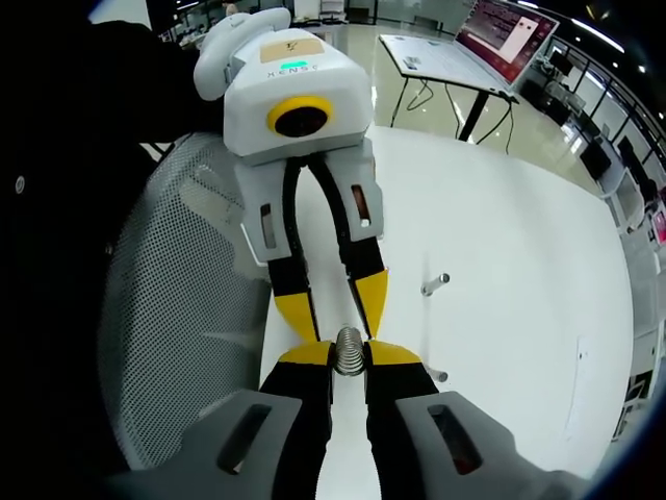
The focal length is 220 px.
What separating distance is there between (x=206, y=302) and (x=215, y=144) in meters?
0.178

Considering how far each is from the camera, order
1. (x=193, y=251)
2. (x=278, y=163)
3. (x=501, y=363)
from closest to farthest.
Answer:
(x=278, y=163)
(x=193, y=251)
(x=501, y=363)

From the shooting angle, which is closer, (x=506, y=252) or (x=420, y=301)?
(x=420, y=301)

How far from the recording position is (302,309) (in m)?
0.130

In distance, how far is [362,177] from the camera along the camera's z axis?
0.128 metres

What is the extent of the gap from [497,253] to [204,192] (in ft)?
1.365

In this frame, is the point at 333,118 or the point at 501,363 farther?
the point at 501,363

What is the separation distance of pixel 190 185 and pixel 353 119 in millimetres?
191

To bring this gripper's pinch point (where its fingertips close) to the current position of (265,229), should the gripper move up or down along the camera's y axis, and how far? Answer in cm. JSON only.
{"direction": "up", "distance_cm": 7.2}

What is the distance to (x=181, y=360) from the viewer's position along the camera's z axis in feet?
0.539

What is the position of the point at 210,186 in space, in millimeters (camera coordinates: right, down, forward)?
(-149, -68, 211)

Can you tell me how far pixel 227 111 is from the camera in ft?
0.213

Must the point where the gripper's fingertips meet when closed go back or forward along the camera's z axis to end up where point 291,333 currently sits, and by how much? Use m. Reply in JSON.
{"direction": "forward", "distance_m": 0.118}

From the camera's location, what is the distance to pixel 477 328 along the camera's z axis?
24.2cm

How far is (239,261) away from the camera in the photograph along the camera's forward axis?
25.9cm

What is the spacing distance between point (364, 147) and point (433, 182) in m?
0.267

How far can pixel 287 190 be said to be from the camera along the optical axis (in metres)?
0.126

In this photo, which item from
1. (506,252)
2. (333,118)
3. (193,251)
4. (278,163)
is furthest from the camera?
(506,252)

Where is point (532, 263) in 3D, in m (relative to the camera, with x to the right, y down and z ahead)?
(0.336, 0.028, 0.282)

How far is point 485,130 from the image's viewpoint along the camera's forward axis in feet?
5.356

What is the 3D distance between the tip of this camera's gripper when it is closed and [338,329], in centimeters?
12.6

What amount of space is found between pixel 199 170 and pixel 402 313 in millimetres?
286

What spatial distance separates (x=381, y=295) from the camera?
0.135 m

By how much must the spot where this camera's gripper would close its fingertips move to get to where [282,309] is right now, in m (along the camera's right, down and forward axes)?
(-0.041, -0.023, 0.004)

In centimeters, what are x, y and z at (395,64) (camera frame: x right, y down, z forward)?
(10.5, -36.0, 31.3)

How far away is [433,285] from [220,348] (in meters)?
0.265

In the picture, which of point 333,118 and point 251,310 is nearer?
point 333,118
